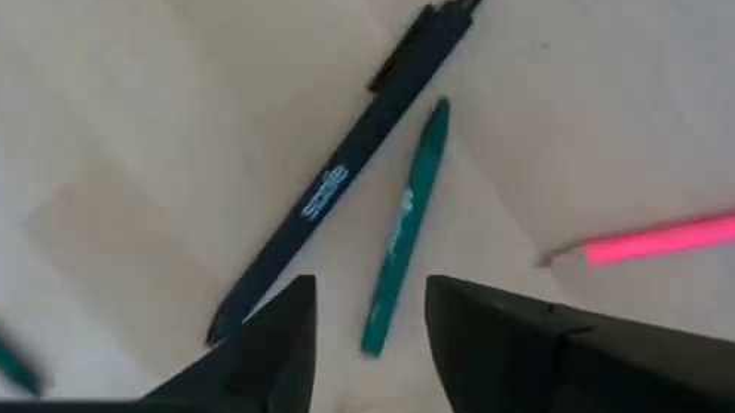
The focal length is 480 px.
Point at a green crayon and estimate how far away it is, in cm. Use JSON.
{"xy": [403, 228], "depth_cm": 16.0}
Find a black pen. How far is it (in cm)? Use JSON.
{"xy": [345, 183], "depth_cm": 15.7}
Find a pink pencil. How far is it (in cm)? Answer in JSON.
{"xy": [694, 235], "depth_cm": 15.4}
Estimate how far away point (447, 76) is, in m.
0.148
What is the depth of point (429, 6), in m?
0.141
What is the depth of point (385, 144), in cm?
15.5
